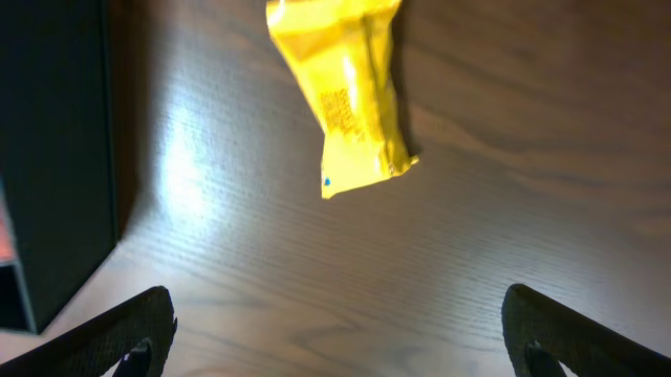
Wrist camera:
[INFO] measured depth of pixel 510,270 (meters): 0.28
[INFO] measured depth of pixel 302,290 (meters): 0.28
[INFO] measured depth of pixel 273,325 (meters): 0.30
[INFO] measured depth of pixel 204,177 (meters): 0.23
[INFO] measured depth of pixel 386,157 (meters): 0.19
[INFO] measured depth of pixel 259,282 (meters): 0.28
